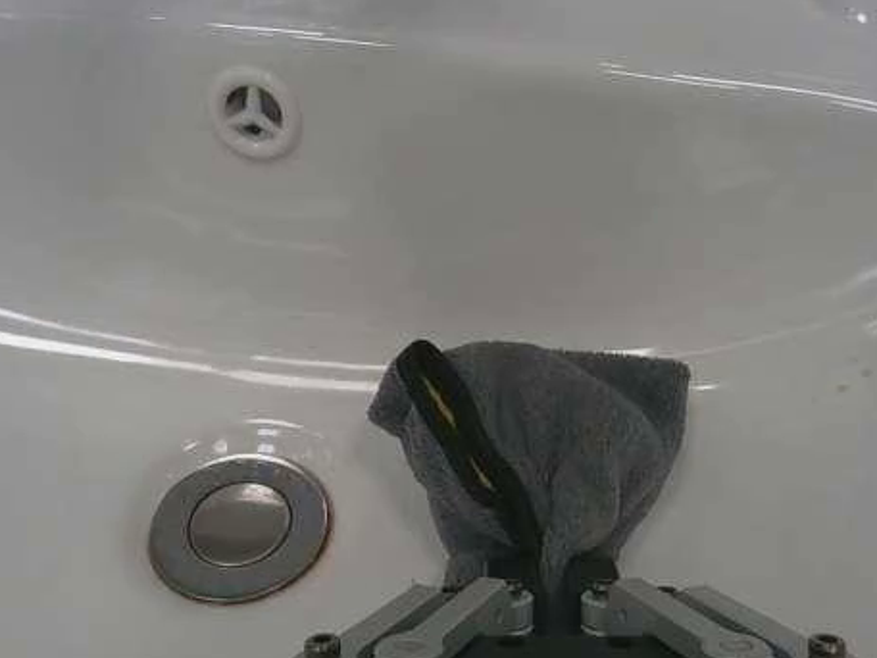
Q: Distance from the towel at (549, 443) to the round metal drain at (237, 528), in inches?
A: Approx. 4.9 in.
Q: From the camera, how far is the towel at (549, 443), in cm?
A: Approx. 19.6 cm.
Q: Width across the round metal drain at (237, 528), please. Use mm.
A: Approx. 60 mm.
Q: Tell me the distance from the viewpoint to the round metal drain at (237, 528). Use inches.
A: Approx. 10.1 in.
